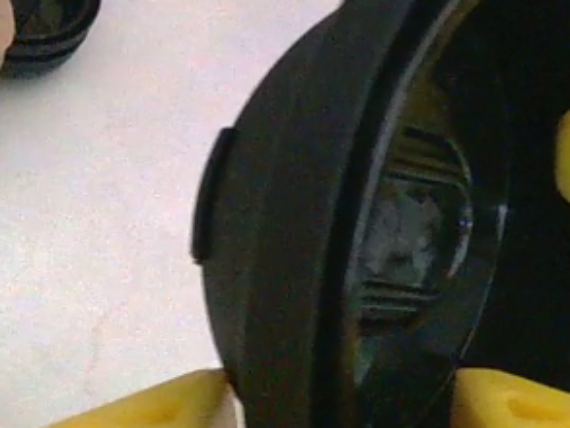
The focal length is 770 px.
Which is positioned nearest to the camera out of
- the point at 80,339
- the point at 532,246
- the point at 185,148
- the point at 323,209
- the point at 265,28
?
the point at 323,209

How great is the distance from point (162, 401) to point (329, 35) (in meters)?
0.043

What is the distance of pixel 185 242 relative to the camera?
0.422 metres

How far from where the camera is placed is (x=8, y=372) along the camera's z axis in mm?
344

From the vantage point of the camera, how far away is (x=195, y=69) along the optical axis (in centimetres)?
48.2

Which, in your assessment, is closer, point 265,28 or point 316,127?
point 316,127

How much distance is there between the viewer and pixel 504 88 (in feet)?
0.387

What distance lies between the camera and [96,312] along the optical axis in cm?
37.7

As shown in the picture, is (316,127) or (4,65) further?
(4,65)

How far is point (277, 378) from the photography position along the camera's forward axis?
0.070 meters

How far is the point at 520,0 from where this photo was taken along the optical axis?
10.1 cm

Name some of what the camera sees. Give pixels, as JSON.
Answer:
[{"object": "lid", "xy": [370, 244]}]

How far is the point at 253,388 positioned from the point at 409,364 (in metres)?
0.048

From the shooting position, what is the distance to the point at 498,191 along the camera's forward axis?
124mm

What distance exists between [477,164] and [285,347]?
6.3 centimetres

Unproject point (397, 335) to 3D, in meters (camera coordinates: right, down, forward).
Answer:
(0.016, 0.017, 0.113)

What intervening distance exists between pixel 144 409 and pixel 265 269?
0.084ft

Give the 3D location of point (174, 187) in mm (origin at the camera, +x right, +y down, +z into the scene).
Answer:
(-61, -15, 433)
